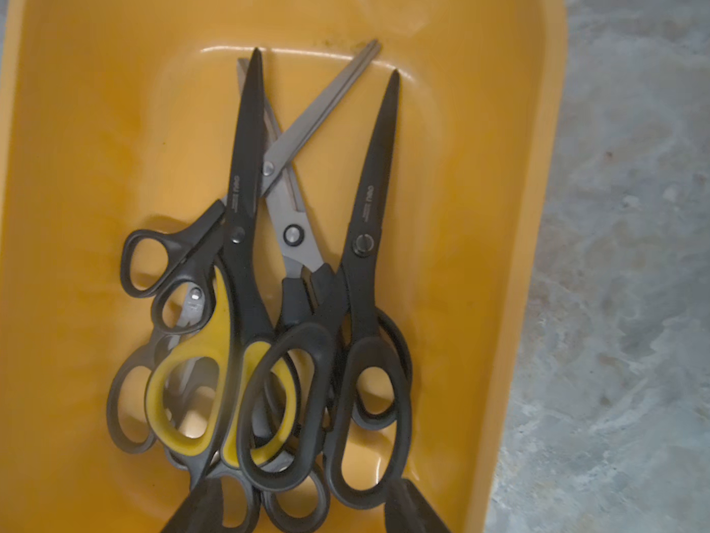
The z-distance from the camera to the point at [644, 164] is 18.1 cm.
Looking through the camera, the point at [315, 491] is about 16.1 cm away.
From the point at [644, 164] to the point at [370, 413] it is 16.3 cm.
